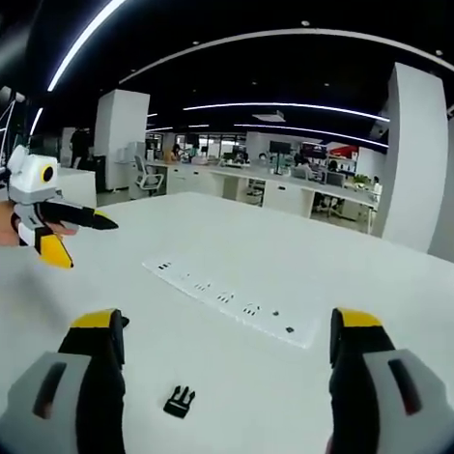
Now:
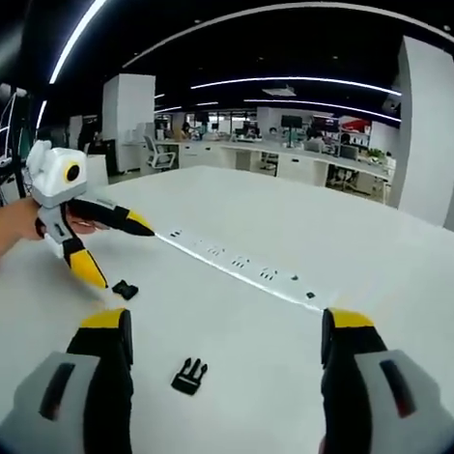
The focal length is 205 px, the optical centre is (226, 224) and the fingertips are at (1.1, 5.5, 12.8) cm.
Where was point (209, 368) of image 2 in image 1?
[196, 394]
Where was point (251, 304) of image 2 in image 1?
[235, 339]
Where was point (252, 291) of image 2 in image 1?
[236, 326]
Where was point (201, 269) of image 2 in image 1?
[187, 303]
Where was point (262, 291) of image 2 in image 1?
[245, 326]
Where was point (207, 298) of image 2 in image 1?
[193, 331]
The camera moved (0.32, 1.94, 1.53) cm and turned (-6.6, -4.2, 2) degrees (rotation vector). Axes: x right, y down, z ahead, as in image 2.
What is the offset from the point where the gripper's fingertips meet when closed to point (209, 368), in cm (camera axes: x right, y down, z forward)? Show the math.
Match in image 1: (196, 394)
Lens distortion: too large to triangulate
Estimated depth ≈ 13.4 cm
Right of the camera ≈ -1.4 cm
Down from the camera ≈ 11.5 cm
Offset = (right, down, depth) - fingertips = (-1.4, 11.5, 13.4) - (1.1, 5.5, 12.8) = (-2.5, 6.0, 0.6) cm
If I closed now, would that point be between the fingertips? no
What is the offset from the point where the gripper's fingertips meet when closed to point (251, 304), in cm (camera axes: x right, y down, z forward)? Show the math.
Match in image 1: (235, 339)
Lens distortion: too large to triangulate
Estimated depth ≈ 20.1 cm
Right of the camera ≈ 2.6 cm
Down from the camera ≈ 8.4 cm
Offset = (right, down, depth) - fingertips = (2.6, 8.4, 20.1) - (1.1, 5.5, 12.8) = (1.5, 2.9, 7.3) cm
If I closed now, would that point be between the fingertips? no
